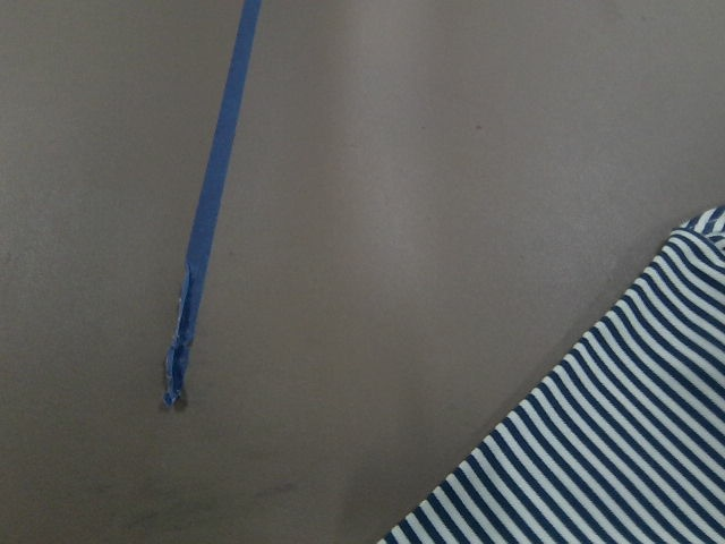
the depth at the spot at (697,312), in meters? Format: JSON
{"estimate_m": 0.205}
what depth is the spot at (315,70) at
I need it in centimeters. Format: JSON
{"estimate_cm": 27.0}
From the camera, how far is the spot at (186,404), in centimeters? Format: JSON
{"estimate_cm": 19.5}
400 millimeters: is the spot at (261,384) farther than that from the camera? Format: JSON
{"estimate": false}
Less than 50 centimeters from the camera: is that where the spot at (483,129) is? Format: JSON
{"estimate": true}
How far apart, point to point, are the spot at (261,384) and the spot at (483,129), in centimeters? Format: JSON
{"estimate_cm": 15.6}
